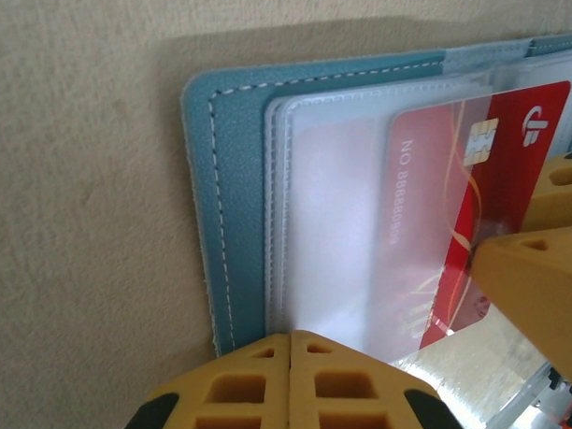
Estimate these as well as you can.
Estimate the camera's range to the card holder located at 237,208. Tell me briefly.
6.9 cm from the camera.

Find the depth of pixel 348,283. Answer in a sentence.
Its depth is about 9.2 cm.

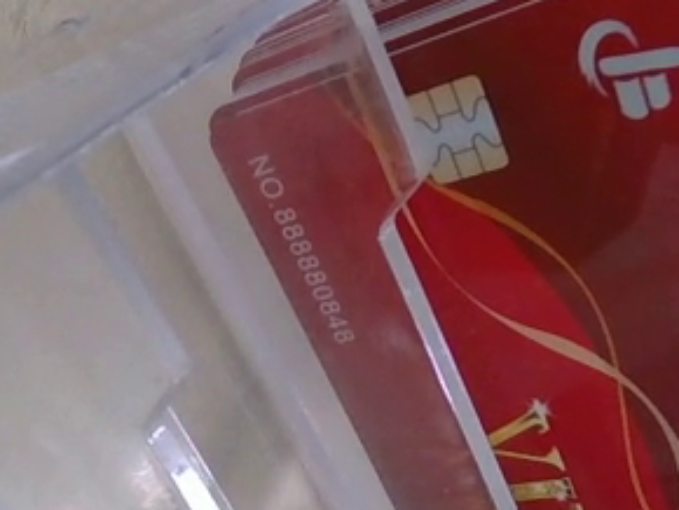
Estimate the camera's range to pixel 598,120. Tell me briefly.
9.6 cm from the camera.

Find the depth of pixel 40,204. Answer in a sentence.
Its depth is about 12.4 cm.

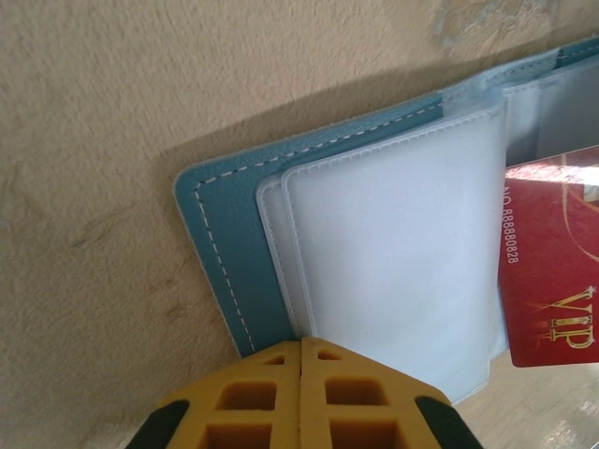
Estimate the camera's range to the red credit card located at 552,271. Tell me briefly.
10.4 cm from the camera.

Find the depth of pixel 469,239. Answer in a sentence.
Its depth is about 9.7 cm.

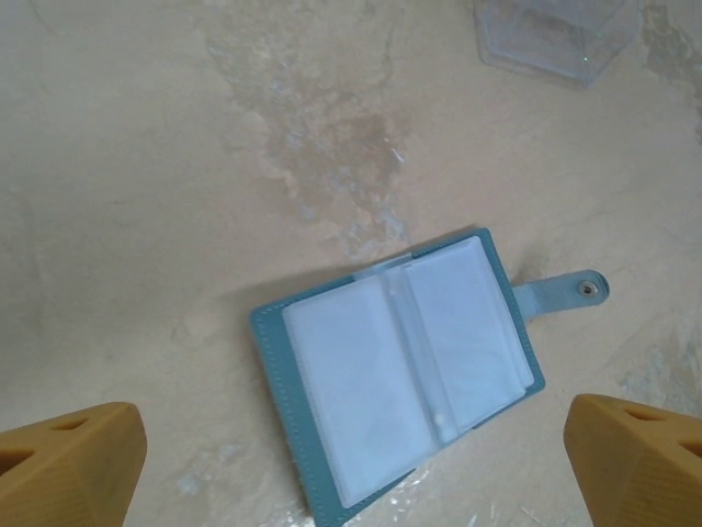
Estimate the camera's range to the card holder located at 400,368. Tell me briefly.
21.6 cm from the camera.

Find the depth of pixel 123,74. Answer in a sentence.
Its depth is about 19.6 cm.

